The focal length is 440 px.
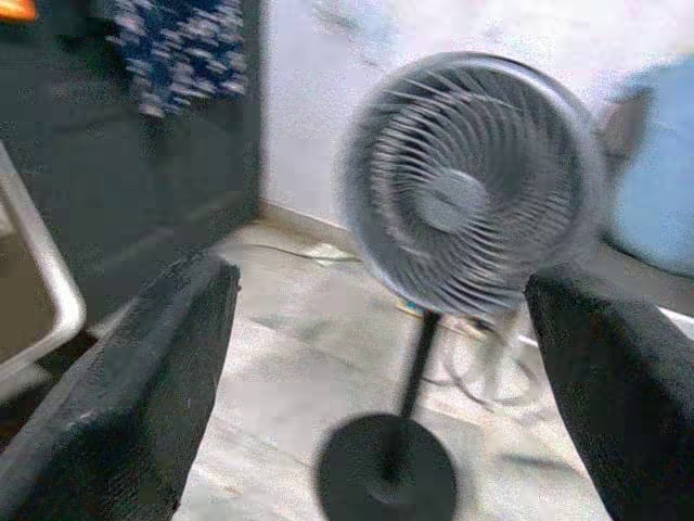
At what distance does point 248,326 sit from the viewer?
44.34 inches

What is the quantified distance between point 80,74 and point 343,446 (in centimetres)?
88.1

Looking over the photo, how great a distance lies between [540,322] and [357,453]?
85.2 cm

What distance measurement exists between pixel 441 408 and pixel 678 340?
98.2 centimetres

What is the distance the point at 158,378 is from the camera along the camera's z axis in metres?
0.062

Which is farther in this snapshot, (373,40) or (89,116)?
(373,40)

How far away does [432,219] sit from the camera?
0.437 metres

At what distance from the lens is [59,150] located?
2.797 feet

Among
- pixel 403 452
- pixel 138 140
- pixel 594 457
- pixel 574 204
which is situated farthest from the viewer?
pixel 138 140

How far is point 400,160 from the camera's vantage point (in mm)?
441

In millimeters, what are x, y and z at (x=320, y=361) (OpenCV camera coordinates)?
(-67, 248, 1054)

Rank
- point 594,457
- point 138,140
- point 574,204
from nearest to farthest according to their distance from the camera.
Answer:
point 594,457 < point 574,204 < point 138,140

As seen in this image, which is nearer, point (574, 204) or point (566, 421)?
point (566, 421)

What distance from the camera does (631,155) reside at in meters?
0.941

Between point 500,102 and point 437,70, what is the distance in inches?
2.50

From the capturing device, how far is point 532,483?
0.864 metres

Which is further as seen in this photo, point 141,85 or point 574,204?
point 141,85

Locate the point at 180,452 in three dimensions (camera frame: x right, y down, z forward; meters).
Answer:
(-0.028, 0.032, 0.073)

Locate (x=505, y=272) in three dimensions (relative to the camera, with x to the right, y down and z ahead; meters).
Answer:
(0.150, 0.015, 0.424)

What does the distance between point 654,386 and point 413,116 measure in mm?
392

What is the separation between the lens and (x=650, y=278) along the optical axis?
2.819ft

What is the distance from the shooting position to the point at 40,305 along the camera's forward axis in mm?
395

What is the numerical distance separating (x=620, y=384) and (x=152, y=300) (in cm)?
7.5
